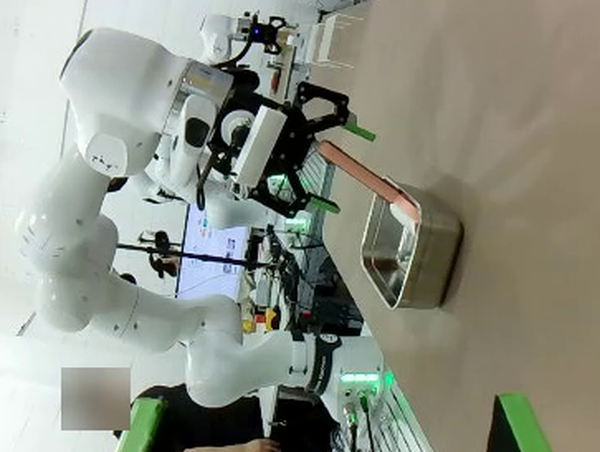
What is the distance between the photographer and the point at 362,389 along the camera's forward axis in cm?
116.4

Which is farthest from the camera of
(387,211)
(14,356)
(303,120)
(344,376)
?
(14,356)

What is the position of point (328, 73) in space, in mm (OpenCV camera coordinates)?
(107, -609, 2349)

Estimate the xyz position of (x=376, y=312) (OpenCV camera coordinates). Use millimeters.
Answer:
(112, 127, 877)

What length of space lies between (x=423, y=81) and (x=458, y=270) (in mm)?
325

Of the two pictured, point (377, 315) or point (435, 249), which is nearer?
point (435, 249)

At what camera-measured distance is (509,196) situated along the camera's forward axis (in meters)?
0.555

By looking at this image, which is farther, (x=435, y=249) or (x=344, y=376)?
(x=344, y=376)

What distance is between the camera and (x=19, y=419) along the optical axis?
3258 millimetres

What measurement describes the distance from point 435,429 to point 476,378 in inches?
4.05

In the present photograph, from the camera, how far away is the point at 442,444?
59.7cm

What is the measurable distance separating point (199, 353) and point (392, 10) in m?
0.731

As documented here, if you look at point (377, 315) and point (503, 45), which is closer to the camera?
point (503, 45)

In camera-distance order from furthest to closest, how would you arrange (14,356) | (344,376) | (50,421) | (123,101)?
(14,356)
(50,421)
(344,376)
(123,101)

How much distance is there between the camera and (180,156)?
23.46 inches

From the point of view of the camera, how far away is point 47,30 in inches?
138.29

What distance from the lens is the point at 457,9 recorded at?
75.2 cm

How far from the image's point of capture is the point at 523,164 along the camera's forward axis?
0.539m

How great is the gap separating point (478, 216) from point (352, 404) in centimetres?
68.0

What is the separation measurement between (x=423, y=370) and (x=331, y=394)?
1.765 ft

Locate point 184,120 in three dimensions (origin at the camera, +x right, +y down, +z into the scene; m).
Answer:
(-0.115, -0.105, 0.582)

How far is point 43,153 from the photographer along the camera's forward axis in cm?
372.3

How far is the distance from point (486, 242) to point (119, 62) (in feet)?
1.368
